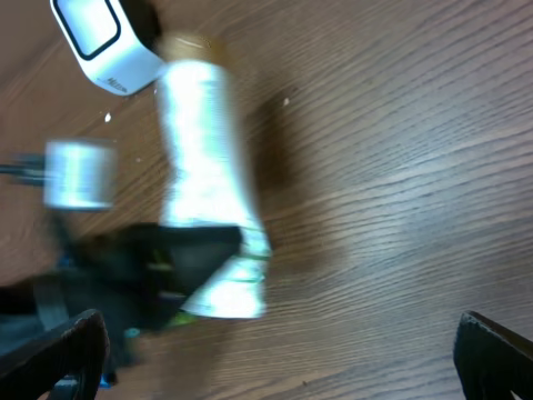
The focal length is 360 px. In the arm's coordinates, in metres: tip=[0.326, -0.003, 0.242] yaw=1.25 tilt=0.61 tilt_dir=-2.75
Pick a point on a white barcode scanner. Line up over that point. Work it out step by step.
White barcode scanner: pixel (110, 28)
Going straight down, the gripper lands at: (397, 243)
Error right in the picture ≈ -0.299 m
Error up in the picture ≈ 0.230 m
Picture right, in the arm's axes = (cos(yaw), sin(yaw)) = (cos(1.25), sin(1.25)) = (0.315, 0.949)
Picture up, in the arm's axes = (-sin(yaw), cos(yaw)) = (-0.949, 0.315)
Move = error right · picture right + error up · picture up = -0.299 · (0.315, 0.949) + 0.230 · (-0.949, 0.315) = (-0.312, -0.211) m
Target = tip + move = (0.326, -0.003) + (-0.312, -0.211) = (0.014, -0.214) m
Distance to move = √((-0.312)² + (-0.211)²) = 0.377 m
Lined up before the move (within 0.02 m)? 0.377 ≥ 0.02, so no
